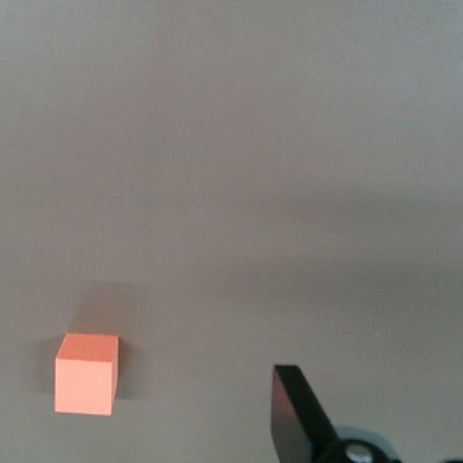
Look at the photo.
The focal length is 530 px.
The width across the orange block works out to 2.5 in.
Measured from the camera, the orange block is 21.5 in away.
